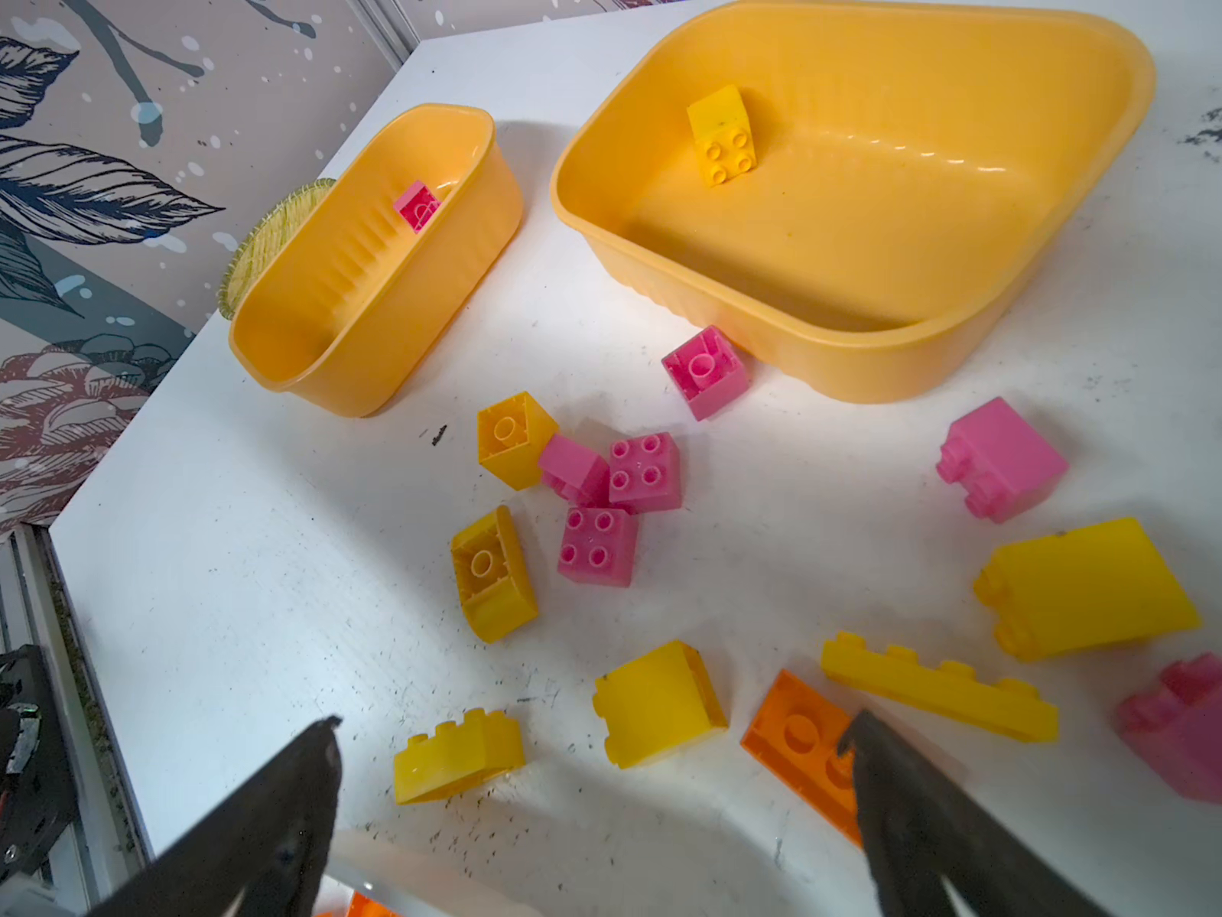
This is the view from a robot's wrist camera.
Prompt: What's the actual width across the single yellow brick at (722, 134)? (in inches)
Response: Approximately 1.3 inches

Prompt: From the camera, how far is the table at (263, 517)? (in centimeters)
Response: Approximately 40.1 centimeters

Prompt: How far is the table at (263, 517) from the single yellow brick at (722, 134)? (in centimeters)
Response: Approximately 41.4 centimeters

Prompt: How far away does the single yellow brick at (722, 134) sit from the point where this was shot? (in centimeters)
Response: Approximately 30.8 centimeters

